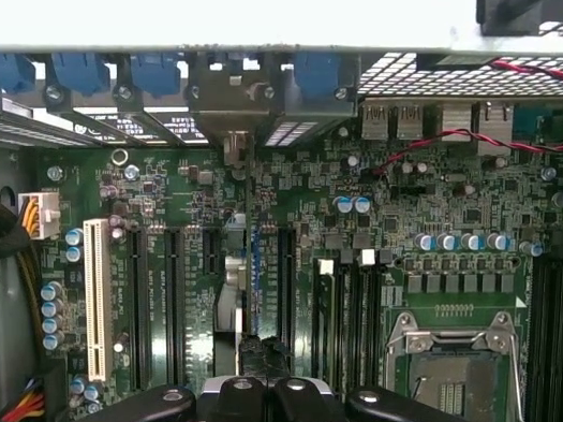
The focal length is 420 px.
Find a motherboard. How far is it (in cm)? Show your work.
Location: (388, 276)
Endpoints: (41, 260), (534, 286)
Size in pixels = √((534 − 41)² + (286 − 260)²) = 494 px
Physical size ≈ 27.6 cm
Distance = focal length × physical size ÷ size in pixels = 420 × 27.6 ÷ 494 = 23.5 cm
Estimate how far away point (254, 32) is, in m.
0.08
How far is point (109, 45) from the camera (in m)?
0.08
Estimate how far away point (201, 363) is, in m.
0.24
